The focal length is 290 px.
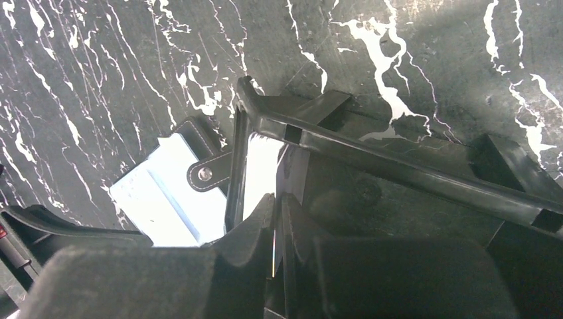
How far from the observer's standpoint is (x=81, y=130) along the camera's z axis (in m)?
0.305

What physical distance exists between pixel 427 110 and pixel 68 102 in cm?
33.3

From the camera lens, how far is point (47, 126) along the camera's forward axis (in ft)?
1.080

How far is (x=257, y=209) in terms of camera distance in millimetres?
116

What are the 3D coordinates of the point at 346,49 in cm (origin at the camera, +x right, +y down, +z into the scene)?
(3.8, -6.6, 16.8)

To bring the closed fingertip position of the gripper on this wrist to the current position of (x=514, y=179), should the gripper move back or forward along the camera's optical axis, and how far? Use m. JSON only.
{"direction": "back", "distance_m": 0.038}

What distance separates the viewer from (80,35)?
0.253 m

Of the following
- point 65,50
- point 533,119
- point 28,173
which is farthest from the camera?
point 28,173

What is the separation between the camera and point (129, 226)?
1.100 feet

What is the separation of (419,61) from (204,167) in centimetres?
15.6

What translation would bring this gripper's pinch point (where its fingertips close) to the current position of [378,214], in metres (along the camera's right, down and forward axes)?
(0.069, 0.017, 0.051)

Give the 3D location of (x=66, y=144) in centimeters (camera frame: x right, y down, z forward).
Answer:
(-24.7, -2.1, 32.7)

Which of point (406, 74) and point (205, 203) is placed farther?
point (205, 203)

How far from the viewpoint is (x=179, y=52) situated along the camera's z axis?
8.55 inches

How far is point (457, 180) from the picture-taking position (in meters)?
0.095

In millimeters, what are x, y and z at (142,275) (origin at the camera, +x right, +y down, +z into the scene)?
(-15, 12, 31)

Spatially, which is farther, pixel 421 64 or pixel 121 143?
pixel 121 143

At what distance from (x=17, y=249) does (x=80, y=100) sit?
0.475 feet

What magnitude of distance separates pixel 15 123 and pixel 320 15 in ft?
1.322

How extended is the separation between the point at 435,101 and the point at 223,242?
0.141 metres

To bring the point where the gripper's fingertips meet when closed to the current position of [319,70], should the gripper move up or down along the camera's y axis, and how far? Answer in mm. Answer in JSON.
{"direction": "up", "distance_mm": 76}

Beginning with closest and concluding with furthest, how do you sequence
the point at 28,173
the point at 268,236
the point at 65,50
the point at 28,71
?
the point at 268,236 < the point at 65,50 < the point at 28,71 < the point at 28,173

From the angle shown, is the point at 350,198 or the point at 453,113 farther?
the point at 350,198

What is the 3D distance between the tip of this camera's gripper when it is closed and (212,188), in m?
0.085

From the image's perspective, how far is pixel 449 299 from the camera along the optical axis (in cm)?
2.9

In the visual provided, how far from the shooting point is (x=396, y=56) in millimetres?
159

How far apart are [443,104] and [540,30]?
4.9 centimetres
